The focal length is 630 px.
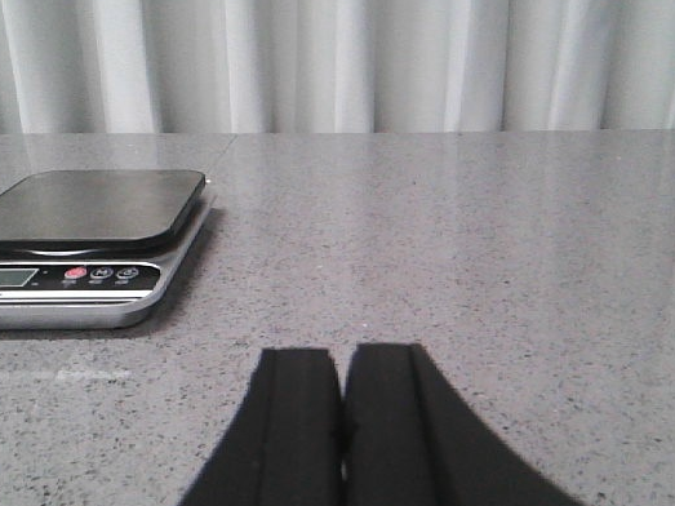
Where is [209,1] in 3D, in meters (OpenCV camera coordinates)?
(-0.151, -0.297, 0.739)

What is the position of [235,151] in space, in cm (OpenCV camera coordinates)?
(-11.4, -11.4, 70.6)

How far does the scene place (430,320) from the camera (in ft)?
1.165

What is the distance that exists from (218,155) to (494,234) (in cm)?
34.0

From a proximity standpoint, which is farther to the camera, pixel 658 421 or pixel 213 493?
pixel 658 421

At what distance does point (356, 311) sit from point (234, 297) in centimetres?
7.5

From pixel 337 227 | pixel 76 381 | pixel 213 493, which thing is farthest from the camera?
pixel 337 227

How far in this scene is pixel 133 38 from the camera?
74.0cm

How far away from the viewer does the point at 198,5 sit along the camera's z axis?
2.444 ft

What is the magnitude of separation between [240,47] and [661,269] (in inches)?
20.78

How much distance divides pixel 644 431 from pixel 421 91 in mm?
580

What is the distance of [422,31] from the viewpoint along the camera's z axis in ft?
2.466

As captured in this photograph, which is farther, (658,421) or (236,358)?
(236,358)

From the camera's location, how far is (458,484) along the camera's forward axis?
2.91 inches

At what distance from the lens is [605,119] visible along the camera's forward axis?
0.796m

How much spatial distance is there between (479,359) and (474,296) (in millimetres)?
69

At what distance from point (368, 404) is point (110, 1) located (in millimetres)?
759

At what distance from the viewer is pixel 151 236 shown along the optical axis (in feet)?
1.235

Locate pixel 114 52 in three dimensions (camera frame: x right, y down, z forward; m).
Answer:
(-0.269, -0.242, 0.755)

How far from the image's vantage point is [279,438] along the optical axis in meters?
0.086

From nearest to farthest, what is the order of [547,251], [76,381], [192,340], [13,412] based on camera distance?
[13,412], [76,381], [192,340], [547,251]

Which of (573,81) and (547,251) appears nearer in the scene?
(547,251)

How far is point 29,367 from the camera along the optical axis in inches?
12.40
